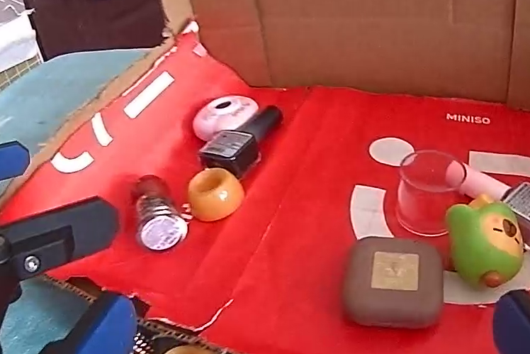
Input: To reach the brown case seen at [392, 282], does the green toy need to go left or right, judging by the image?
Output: left
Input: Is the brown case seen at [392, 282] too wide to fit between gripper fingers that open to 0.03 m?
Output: yes
